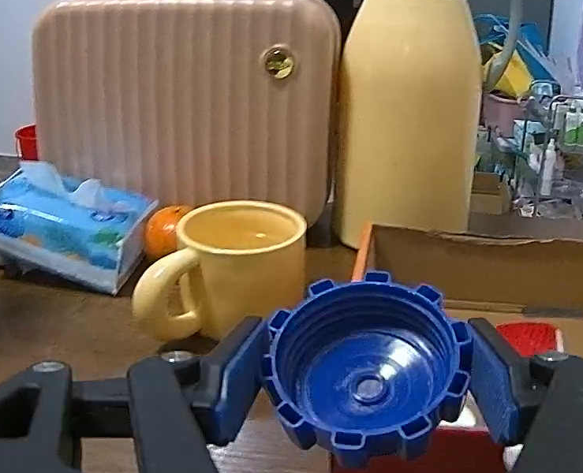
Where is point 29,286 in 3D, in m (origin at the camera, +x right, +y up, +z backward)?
(-0.235, -0.048, -0.490)

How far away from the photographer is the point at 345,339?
157 millimetres

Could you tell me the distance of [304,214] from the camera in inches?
22.14

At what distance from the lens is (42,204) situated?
47.3cm

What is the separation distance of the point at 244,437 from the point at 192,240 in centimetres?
16.8

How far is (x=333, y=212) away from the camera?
60.1 cm

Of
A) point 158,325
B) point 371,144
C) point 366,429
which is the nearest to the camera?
point 366,429

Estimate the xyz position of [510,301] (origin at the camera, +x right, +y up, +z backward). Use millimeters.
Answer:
(179, -56, -462)

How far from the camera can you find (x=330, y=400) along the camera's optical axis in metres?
0.146

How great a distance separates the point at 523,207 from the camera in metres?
2.232

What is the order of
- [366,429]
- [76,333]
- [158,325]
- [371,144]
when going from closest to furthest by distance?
[366,429] → [158,325] → [76,333] → [371,144]

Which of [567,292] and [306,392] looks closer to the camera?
[306,392]

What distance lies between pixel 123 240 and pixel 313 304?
1.150 ft

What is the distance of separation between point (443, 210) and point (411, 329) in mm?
424

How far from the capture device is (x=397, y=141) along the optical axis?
0.525 meters

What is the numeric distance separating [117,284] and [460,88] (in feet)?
1.147

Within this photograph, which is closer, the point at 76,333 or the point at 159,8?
the point at 76,333

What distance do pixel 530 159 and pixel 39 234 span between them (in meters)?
2.106

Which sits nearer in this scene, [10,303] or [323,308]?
[323,308]

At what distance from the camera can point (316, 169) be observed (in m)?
0.548

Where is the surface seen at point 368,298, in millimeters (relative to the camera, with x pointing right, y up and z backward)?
(20, -16, -154)

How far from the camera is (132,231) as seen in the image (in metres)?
0.489

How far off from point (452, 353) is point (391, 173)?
0.414m
